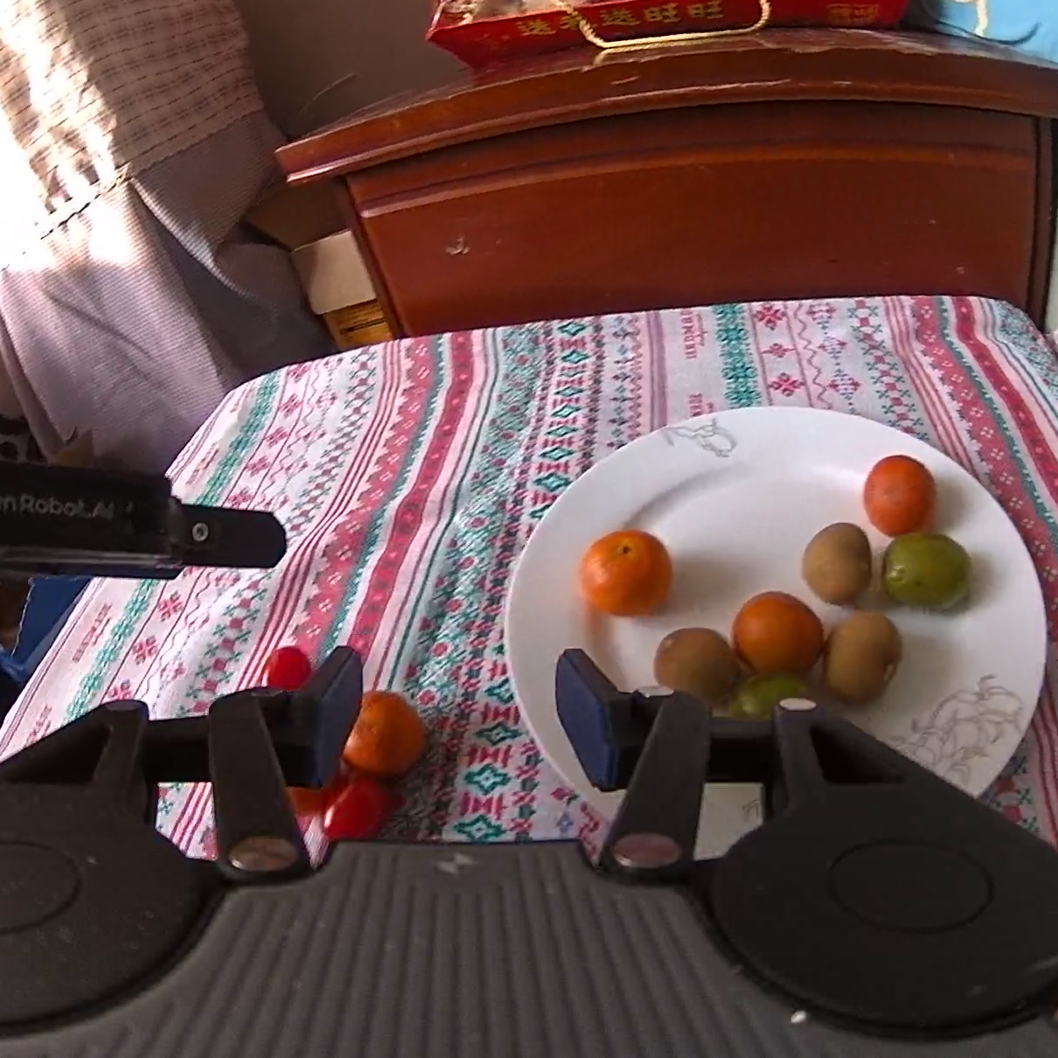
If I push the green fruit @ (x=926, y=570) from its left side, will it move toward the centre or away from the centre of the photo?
Away from the centre.
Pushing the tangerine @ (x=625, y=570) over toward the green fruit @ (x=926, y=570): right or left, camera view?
Right.
